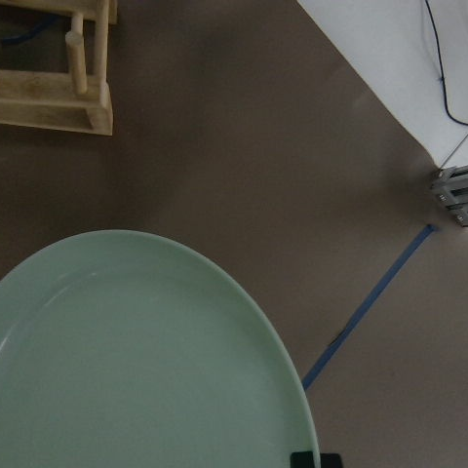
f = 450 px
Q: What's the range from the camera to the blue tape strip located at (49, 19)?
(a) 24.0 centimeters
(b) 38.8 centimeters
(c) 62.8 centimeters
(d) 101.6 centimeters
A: b
